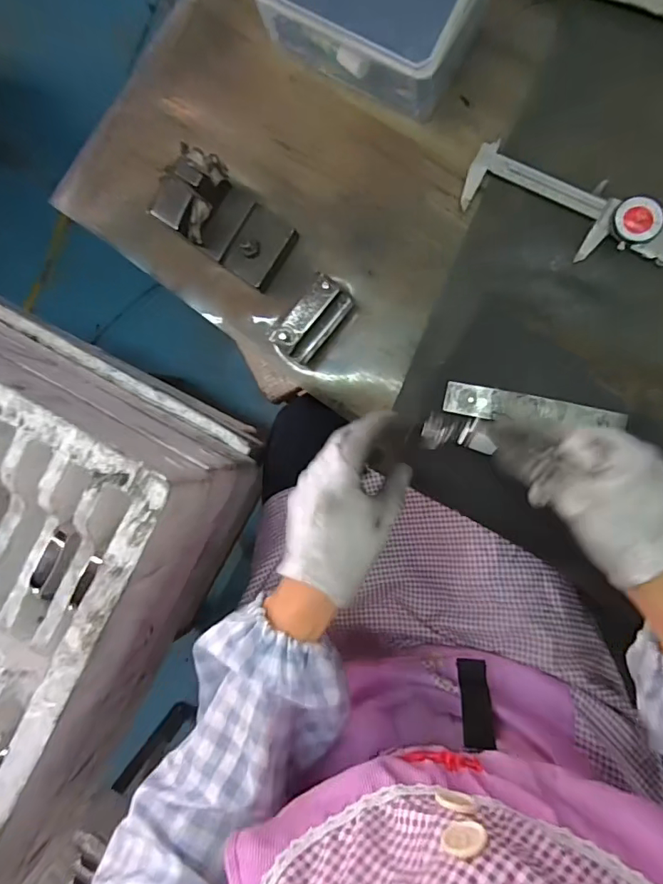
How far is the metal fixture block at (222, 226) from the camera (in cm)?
42.9
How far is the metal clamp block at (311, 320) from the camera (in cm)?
42.8
